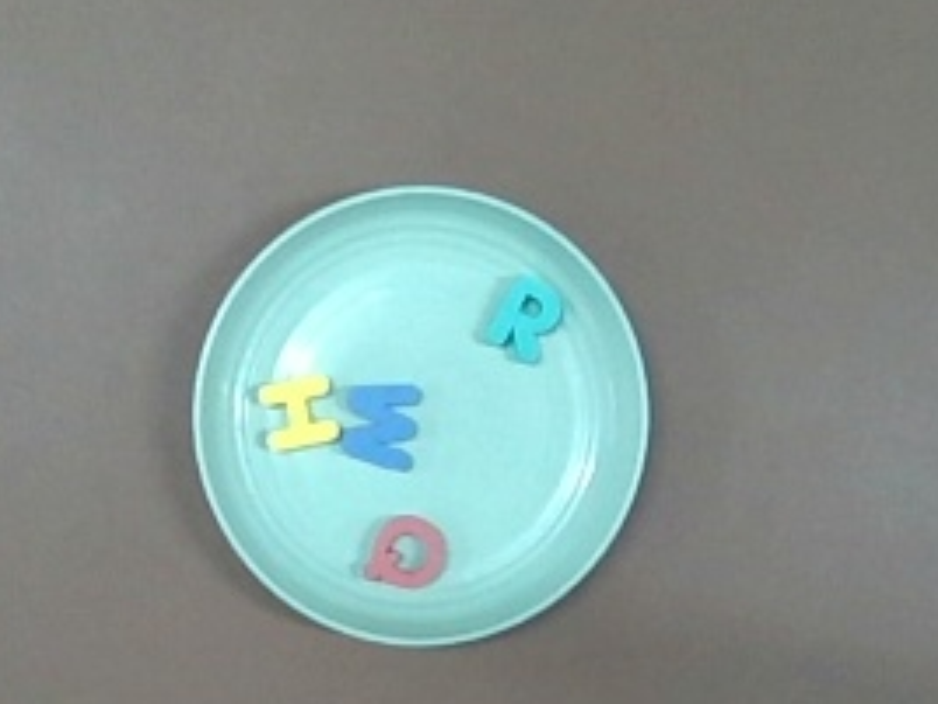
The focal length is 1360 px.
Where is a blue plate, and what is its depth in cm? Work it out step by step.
Position in the image: (435, 471)
Edges: (194, 415), (649, 415)
Span in the image = 649 - 194 = 455 px
Actual span ≈ 20.0 cm
Depth = focal length × actual span / span in the image = 1360 × 20.0 / 455 = 59.8 cm
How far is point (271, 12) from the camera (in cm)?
59.6
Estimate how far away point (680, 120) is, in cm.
61.7
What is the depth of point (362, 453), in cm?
61.2
